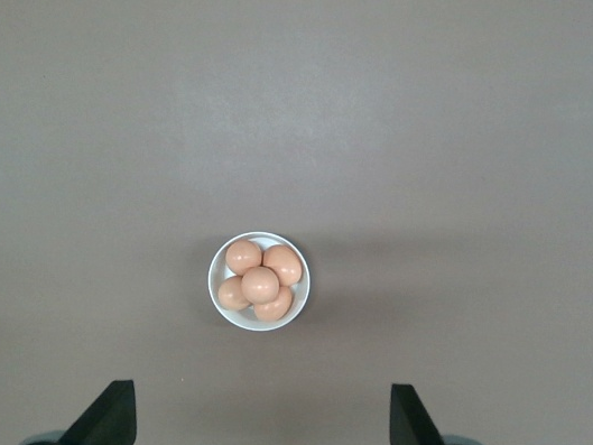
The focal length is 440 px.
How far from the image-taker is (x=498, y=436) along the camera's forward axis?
1.885ft

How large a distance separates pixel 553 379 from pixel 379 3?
1.728ft

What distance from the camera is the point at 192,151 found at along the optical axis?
1.752ft

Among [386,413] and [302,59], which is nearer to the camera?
[302,59]

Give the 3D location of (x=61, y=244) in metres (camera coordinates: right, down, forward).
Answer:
(-0.300, 0.029, 0.548)

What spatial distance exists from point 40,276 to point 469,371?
57.2 cm

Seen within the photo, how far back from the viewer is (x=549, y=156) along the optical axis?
1.747 feet

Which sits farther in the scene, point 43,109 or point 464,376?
point 464,376

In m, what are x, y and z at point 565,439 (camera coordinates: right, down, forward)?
(0.364, 0.295, 0.574)

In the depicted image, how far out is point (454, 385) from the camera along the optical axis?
22.31 inches

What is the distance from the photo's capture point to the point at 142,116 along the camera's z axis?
529 mm

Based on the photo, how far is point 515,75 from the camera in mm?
522

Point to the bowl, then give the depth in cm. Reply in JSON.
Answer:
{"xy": [213, 284], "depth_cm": 51.2}

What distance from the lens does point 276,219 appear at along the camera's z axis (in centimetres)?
54.3

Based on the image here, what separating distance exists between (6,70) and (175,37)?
0.211m

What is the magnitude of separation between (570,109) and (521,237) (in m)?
0.164

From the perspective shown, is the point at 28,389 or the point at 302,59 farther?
the point at 28,389

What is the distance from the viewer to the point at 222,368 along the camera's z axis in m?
0.567
